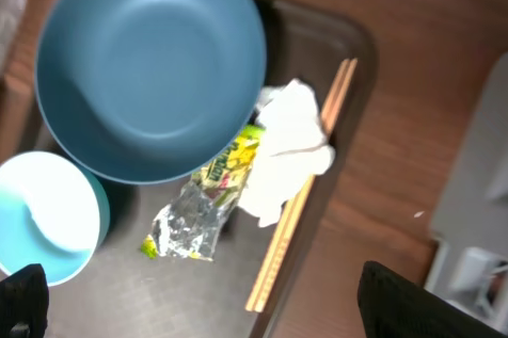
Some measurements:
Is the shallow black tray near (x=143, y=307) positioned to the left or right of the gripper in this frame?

left

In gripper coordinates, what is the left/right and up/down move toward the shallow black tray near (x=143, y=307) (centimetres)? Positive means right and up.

[-6.3, -19.7]

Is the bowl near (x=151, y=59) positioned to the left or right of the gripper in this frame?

left

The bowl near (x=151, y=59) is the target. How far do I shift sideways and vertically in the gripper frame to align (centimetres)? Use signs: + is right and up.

[-5.5, 2.6]

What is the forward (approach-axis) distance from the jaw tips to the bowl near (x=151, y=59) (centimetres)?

27.4

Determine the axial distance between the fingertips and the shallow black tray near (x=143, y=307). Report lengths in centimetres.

17.9

